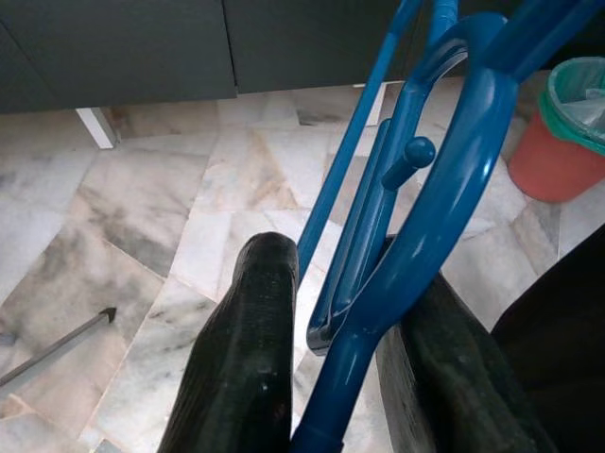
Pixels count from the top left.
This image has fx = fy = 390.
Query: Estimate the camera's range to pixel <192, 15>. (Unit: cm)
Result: Its depth is about 64.9 cm.
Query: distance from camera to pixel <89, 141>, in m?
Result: Approximately 1.007 m.
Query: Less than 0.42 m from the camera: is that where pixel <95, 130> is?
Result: no
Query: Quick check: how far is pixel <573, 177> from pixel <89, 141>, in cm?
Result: My estimate is 117.6 cm.
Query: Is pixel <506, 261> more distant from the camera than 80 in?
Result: no
